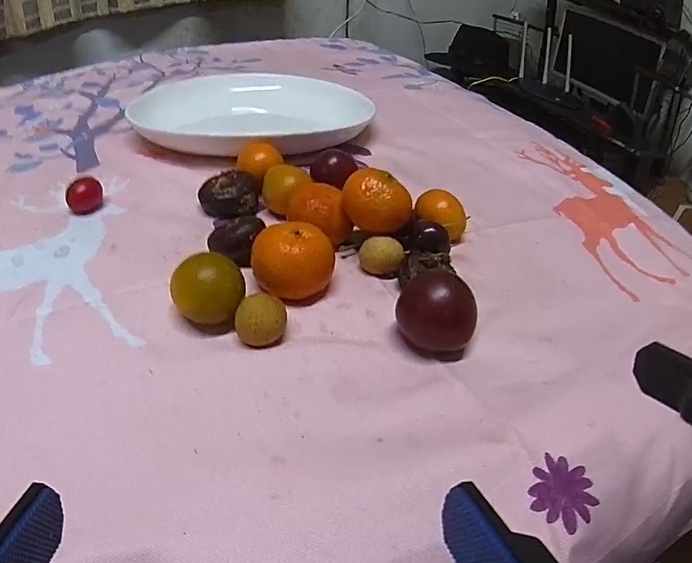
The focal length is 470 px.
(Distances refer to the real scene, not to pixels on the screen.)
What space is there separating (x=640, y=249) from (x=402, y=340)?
286 mm

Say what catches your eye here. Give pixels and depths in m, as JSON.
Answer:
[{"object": "small red fruit", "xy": [85, 194], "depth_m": 0.309}, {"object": "white plate", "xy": [251, 113], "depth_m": 0.502}, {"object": "desk", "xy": [259, 452], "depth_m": 0.170}, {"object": "fruits", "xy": [319, 240], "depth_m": 0.245}]

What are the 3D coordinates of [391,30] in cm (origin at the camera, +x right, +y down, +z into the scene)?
(18.6, -83.6, 139.3)

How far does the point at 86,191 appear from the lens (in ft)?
1.016

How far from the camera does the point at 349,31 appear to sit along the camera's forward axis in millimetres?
1340

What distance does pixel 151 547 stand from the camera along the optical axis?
129 millimetres

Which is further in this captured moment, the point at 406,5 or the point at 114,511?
the point at 406,5

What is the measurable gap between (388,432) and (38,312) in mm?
202

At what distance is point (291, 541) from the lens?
13.8 centimetres

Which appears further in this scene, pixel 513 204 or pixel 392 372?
pixel 513 204

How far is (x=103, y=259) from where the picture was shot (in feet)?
0.881

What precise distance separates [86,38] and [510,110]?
3.812 ft

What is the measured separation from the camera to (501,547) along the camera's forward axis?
78 mm

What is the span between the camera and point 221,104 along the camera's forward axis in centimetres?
51.5

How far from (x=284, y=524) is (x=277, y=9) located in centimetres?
141.0

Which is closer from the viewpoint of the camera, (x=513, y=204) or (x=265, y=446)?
(x=265, y=446)

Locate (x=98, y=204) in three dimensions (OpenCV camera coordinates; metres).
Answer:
(-0.189, -0.067, 0.326)

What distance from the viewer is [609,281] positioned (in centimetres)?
31.5
